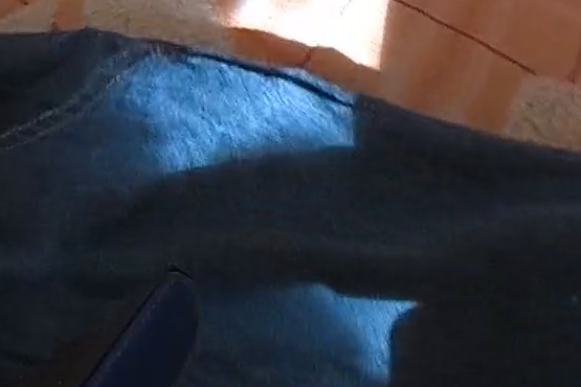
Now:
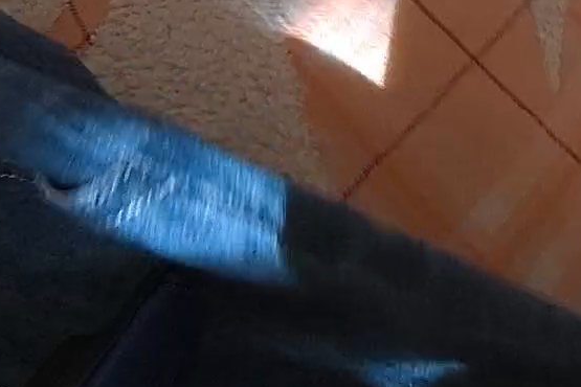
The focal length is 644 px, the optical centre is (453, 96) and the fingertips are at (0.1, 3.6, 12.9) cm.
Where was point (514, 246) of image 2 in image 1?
[419, 107]
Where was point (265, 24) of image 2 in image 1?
out of view
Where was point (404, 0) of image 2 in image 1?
out of view
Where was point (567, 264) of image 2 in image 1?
[468, 110]
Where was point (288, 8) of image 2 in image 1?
out of view
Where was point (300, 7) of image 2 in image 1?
out of view
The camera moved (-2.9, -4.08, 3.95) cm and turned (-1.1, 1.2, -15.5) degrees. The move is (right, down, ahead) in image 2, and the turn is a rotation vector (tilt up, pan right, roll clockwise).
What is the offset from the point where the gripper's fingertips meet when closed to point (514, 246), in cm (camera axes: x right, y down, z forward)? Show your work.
In image 1: (419, 107)
Lens distortion: small
With the camera's turn undone = (419, 107) rotated by (1.1, -1.2, 15.5) degrees = (406, 83)
Disparity in y = 83 − 246 = -163 px
Pixels from centre = 83 − 96 = -13 px
Depth = (focal length × move down − pixels from centre × move ahead) / disparity = (644 × (-4.08) − (-13) × 3.95) / (-163) = (-2627.52 − (-51.35)) / (-163) = -2576.17 / (-163) = 15.8 cm
Right of the camera = (x − centre x) × depth / focal length = (514 − 453) × 15.8 / 644 = 1.5 cm
Down from the camera = (y − centre y) × depth / focal length = (246 − 96) × 15.8 / 644 = 3.7 cm
Offset = (right, down, depth) − fingertips = (1.5, 3.7, 15.8) − (0.1, 3.6, 12.9) = (1.4, 0.1, 2.9) cm
Would the fingertips close on that exact spot? no
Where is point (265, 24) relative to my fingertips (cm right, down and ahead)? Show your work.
In image 1: out of view, so can't triangulate
Estimated depth ≈ 16.3 cm
Right of the camera ≈ -4.9 cm
Down from the camera ≈ -1.9 cm
Offset = (right, down, depth) − fingertips = (-4.9, -1.9, 16.3) − (0.1, 3.6, 12.9) = (-5.0, -5.5, 3.4) cm
Would the fingertips close on that exact spot? no
